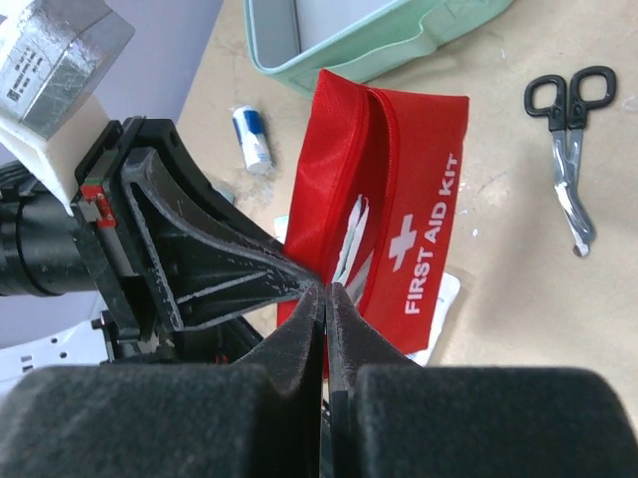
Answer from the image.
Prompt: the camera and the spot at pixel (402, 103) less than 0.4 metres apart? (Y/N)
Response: Y

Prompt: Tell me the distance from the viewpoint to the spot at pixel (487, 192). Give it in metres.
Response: 0.369 metres

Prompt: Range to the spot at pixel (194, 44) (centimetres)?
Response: 64.7 centimetres

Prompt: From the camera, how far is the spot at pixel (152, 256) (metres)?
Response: 0.200 metres

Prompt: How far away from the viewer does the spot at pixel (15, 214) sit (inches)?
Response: 7.7 inches

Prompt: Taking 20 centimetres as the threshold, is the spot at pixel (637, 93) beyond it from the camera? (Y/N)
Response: Y

